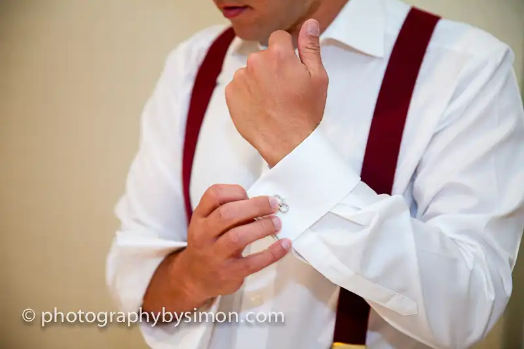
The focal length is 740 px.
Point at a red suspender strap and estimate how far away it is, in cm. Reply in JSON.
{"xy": [376, 139], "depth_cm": 77.8}
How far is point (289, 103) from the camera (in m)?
0.69
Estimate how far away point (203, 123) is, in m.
0.90
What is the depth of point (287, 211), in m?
0.70
